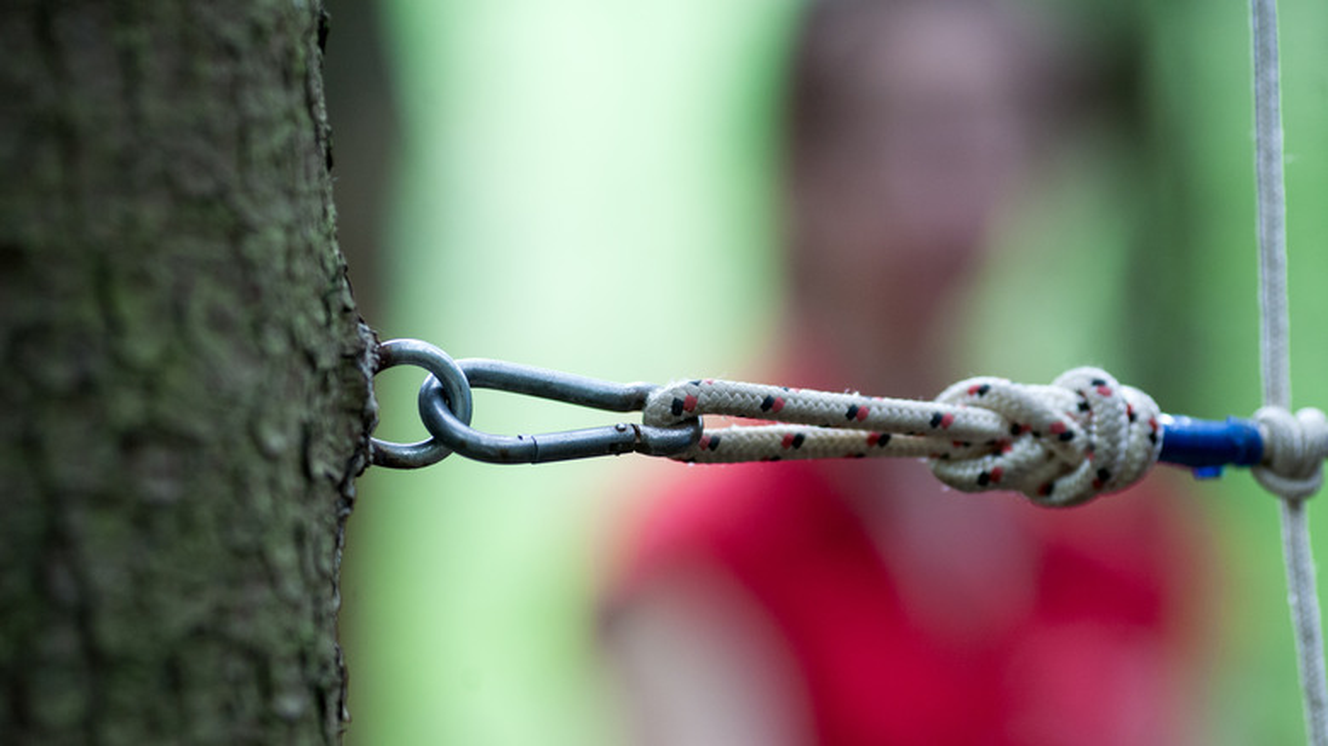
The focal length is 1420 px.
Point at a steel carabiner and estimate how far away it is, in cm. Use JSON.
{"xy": [555, 392], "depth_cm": 35.8}
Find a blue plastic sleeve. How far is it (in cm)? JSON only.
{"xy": [1211, 443], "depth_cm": 48.6}
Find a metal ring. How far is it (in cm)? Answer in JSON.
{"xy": [450, 387], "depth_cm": 35.3}
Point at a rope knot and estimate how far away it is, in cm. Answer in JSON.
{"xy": [1058, 438], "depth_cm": 44.4}
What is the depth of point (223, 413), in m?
0.289
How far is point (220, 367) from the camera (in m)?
0.288
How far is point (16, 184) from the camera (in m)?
0.274
